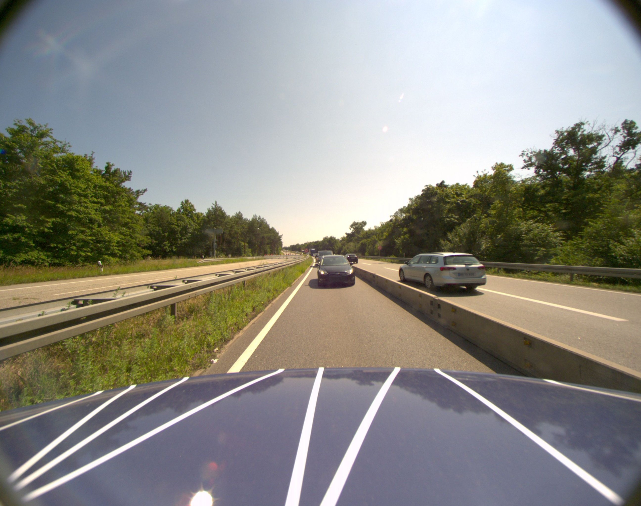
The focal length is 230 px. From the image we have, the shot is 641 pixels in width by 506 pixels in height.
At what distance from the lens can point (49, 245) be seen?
1783cm

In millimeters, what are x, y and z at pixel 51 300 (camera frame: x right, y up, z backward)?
(-8440, -1398, -7021)

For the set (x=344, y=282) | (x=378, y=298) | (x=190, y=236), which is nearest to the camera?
(x=378, y=298)

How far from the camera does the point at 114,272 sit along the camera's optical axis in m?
16.0

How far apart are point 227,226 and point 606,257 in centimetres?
6319

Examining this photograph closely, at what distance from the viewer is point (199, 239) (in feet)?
201

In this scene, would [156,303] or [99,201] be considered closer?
[156,303]

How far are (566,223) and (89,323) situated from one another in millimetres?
34812

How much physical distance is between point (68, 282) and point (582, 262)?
2800 cm

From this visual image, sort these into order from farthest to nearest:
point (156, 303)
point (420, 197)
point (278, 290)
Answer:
1. point (420, 197)
2. point (278, 290)
3. point (156, 303)

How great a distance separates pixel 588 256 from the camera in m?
12.6

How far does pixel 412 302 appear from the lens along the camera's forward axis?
234 inches

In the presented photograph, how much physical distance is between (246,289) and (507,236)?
70.8ft

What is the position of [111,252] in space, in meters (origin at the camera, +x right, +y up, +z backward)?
(-18.53, 0.25, -19.83)

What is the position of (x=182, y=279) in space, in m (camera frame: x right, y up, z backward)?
(-7.88, -1.33, -12.72)

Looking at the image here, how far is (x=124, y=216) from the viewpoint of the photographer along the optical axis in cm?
2276

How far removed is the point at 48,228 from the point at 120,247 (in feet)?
17.0

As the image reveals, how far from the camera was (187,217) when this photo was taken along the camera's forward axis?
5903 centimetres

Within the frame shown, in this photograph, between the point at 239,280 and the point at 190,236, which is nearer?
the point at 239,280

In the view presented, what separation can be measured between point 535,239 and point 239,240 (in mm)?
70737

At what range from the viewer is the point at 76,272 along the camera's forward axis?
46.3 ft

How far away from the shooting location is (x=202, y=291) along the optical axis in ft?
16.1

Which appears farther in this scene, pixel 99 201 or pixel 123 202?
pixel 123 202
